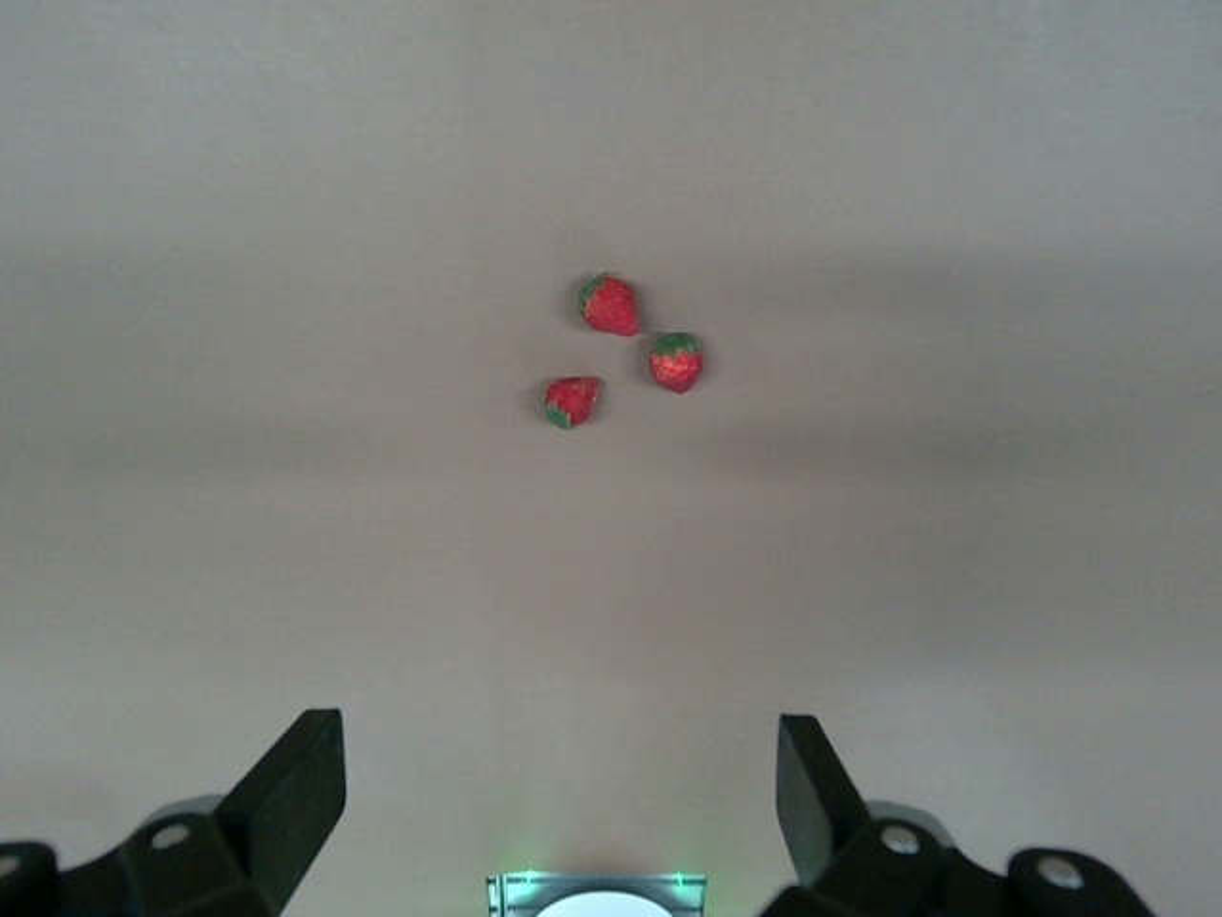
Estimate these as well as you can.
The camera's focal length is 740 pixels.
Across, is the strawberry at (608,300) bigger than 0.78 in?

Yes

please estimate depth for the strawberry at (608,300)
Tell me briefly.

The strawberry at (608,300) sits 16.6 in from the camera.

